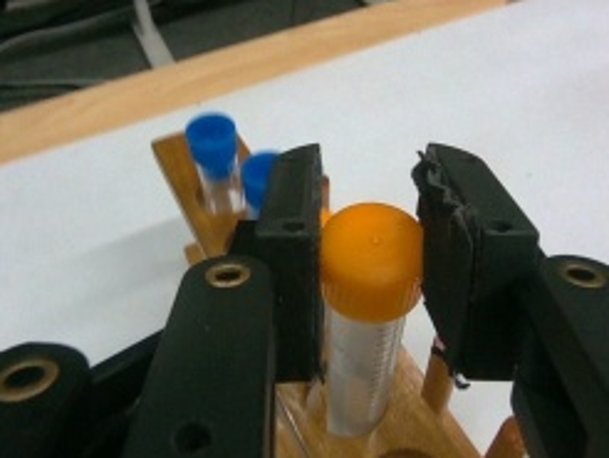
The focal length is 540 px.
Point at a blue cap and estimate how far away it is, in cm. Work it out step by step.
Position in the image: (211, 129)
Edges: (211, 115), (211, 177)
Apparent span = 177 - 115 = 62 px
Real span ~ 2.1 cm
Depth = focal length * real span / apparent span = 540 * 2.1 / 62 = 18.3 cm
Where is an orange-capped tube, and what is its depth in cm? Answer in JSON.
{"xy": [370, 233], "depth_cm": 9.0}
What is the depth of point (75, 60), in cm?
167.1
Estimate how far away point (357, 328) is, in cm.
9.2
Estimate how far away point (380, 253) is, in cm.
8.7
